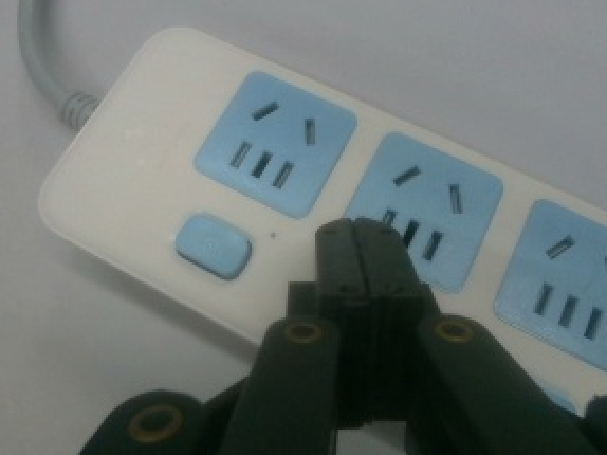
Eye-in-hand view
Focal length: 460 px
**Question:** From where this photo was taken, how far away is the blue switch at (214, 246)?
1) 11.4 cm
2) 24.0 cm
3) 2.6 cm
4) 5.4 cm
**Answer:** 1) 11.4 cm

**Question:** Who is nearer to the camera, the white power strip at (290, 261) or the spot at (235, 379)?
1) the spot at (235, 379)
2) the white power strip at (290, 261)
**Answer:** 2) the white power strip at (290, 261)

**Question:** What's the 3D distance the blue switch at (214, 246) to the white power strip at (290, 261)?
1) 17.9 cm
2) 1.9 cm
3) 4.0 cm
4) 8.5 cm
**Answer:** 2) 1.9 cm

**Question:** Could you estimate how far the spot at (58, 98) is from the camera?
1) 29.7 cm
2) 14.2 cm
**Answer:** 2) 14.2 cm

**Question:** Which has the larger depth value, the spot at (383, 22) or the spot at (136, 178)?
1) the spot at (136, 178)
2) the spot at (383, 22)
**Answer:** 2) the spot at (383, 22)

